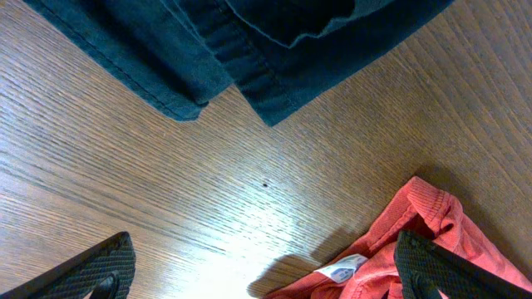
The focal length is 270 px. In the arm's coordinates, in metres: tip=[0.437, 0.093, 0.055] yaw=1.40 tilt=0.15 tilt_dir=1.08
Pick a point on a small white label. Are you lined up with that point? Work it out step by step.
Small white label: at (338, 271)
Spot straight below the gripper: (248, 155)
Offset right in the picture ≈ 0.065 m
Offset up in the picture ≈ -0.102 m
Picture right, in the arm's axes = (cos(yaw), sin(yaw)) = (cos(1.40), sin(1.40)) = (0.170, 0.985)
Picture up, in the arm's axes = (-sin(yaw), cos(yaw)) = (-0.985, 0.170)
Move = offset right × picture right + offset up × picture up = 0.065 × (0.170, 0.985) + (-0.102) × (-0.985, 0.170) = (0.112, 0.047) m
New position = tip + move = (0.437, 0.093) + (0.112, 0.047) = (0.549, 0.140) m
Distance to move = √(0.112² + 0.047²) = 0.121 m
Lined up (within 0.02 m)? 0.121 ≥ 0.02, so no
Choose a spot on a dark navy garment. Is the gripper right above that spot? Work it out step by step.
Dark navy garment: at (181, 48)
Spot straight below the gripper: (248, 155)
Offset right in the picture ≈ -0.025 m
Offset up in the picture ≈ 0.062 m
Picture right, in the arm's axes = (cos(yaw), sin(yaw)) = (cos(1.40), sin(1.40)) = (0.170, 0.985)
Picture up, in the arm's axes = (-sin(yaw), cos(yaw)) = (-0.985, 0.170)
Move = offset right × picture right + offset up × picture up = -0.025 × (0.170, 0.985) + 0.062 × (-0.985, 0.170) = (-0.065, -0.014) m
New position = tip + move = (0.437, 0.093) + (-0.065, -0.014) = (0.372, 0.079) m
Distance to move = √((-0.065)² + (-0.014)²) = 0.066 m
Lined up (within 0.02 m)? 0.066 ≥ 0.02, so no
